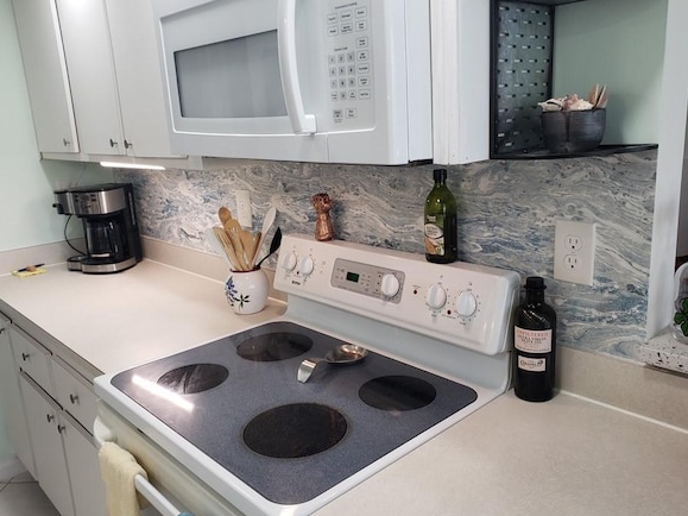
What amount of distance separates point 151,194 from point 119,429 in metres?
1.35

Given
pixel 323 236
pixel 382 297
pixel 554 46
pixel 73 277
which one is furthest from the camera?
pixel 73 277

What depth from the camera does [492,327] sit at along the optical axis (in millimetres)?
1115

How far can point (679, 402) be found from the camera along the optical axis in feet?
3.27

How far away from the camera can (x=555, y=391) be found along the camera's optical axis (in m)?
1.17

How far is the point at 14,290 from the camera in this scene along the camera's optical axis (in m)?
2.20

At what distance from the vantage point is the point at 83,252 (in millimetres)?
2640

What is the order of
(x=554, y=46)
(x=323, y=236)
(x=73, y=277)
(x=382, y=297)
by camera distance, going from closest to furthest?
1. (x=554, y=46)
2. (x=382, y=297)
3. (x=323, y=236)
4. (x=73, y=277)

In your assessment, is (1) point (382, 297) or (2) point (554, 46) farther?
(1) point (382, 297)

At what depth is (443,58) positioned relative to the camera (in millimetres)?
941

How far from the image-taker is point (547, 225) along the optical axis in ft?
3.71

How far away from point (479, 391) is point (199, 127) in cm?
86

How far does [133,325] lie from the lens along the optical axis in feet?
5.64

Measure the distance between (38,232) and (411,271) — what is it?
1.94m

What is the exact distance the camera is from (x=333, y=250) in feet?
4.84

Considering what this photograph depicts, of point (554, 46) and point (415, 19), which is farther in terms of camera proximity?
point (554, 46)

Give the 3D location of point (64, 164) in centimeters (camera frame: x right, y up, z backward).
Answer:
(-123, 41, -255)

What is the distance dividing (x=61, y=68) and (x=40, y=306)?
2.77 feet

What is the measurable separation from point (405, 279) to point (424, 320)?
0.11m

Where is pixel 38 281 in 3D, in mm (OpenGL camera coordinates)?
(-1224, -93, -2319)

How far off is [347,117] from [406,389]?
0.57m

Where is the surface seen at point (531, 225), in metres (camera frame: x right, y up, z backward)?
(0.38, 0.07, -1.16)

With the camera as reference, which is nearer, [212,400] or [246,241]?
[212,400]
